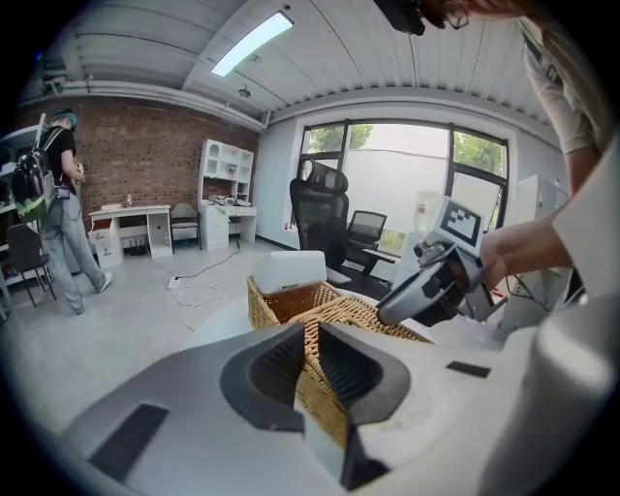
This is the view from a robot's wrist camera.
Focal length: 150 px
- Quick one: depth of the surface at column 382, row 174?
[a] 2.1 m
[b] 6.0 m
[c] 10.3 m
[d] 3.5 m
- a
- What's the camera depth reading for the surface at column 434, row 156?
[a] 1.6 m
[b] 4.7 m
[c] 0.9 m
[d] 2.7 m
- a
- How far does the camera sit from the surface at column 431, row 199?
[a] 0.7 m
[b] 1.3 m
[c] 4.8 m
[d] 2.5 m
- b
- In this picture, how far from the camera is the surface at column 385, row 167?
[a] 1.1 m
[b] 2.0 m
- b
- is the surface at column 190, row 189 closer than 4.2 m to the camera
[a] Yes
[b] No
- a
